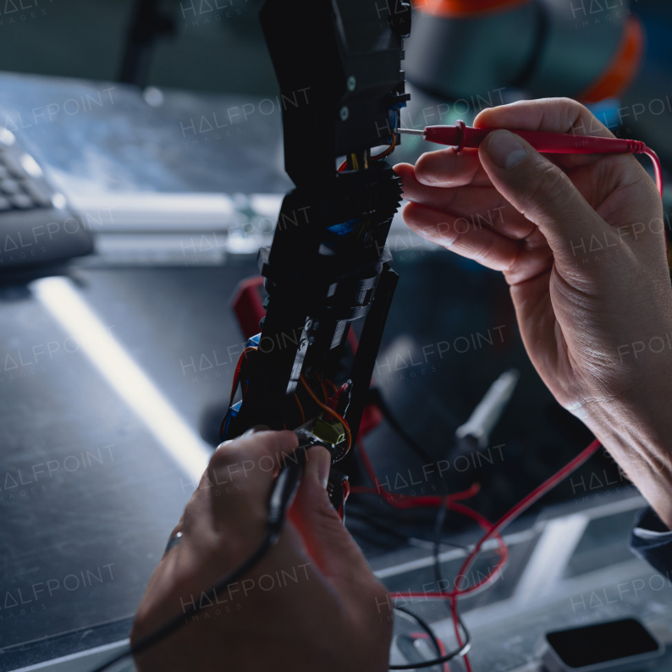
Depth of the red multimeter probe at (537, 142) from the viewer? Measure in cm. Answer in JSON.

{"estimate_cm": 36.3}

